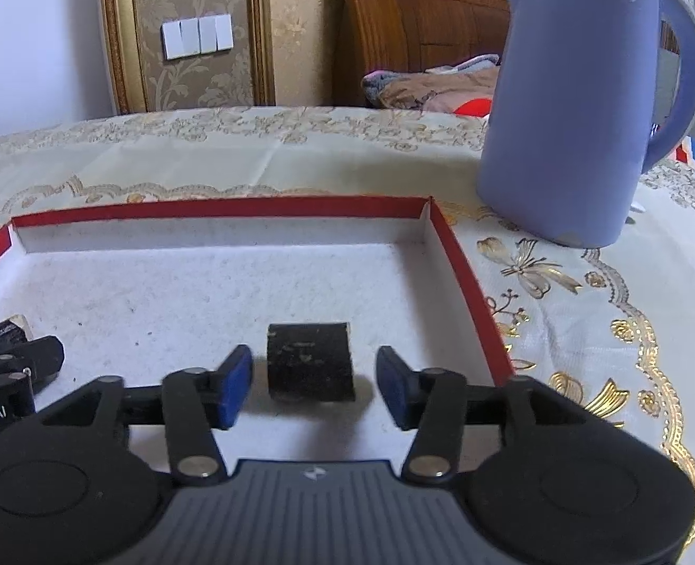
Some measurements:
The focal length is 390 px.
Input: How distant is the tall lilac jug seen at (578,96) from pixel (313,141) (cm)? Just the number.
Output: 27.8
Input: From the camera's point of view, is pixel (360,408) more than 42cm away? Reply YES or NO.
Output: NO.
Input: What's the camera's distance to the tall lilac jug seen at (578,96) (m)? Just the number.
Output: 0.223
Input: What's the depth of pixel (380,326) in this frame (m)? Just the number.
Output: 0.207
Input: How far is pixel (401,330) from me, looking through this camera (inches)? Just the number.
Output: 8.1
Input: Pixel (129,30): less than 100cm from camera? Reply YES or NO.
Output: YES.
